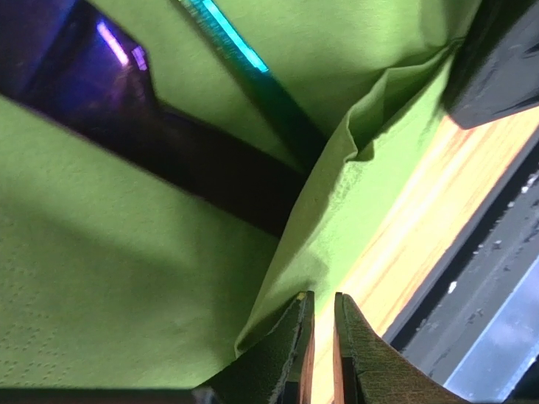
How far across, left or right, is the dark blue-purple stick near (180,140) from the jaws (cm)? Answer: left 2.9cm
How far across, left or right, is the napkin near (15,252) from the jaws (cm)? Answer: left 5.6cm
